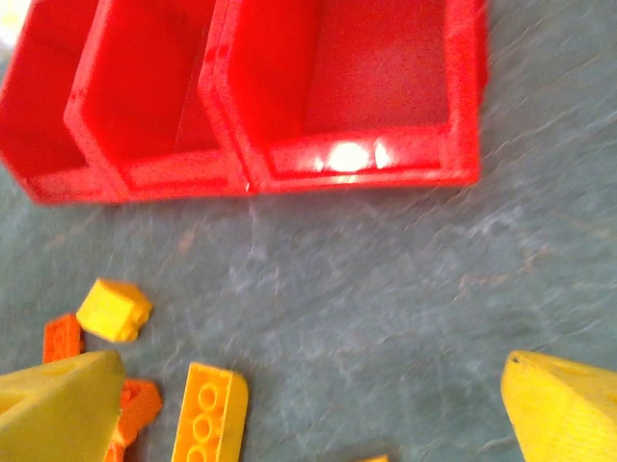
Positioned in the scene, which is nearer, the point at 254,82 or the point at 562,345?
the point at 562,345

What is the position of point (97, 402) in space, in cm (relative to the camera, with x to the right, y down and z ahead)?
(-4.8, 3.9, 8.3)

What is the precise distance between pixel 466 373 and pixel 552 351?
0.124ft

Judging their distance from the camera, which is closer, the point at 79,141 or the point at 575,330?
the point at 575,330

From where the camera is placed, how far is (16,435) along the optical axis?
2.42 inches

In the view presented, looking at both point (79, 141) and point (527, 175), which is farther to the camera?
point (79, 141)

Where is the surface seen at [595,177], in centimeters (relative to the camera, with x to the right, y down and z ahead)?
(13.0, -2.3, 17.1)

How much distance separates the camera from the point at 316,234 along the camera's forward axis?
0.752 ft

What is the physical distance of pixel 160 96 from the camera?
11.60 inches

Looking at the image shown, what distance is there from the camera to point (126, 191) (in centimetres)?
26.7

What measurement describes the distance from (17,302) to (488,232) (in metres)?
0.41

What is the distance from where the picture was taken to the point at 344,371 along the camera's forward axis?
0.20 m

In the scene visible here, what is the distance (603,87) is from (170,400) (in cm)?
30.3

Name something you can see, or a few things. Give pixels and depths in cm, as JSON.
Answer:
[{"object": "containers", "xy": [366, 159], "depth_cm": 18.3}, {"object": "long yellow brick", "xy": [209, 414], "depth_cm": 20.8}]

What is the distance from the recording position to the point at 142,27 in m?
0.28

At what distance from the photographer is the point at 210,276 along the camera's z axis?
258 mm

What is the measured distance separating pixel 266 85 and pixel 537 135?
0.14 metres

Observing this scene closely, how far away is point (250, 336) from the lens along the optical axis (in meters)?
0.23
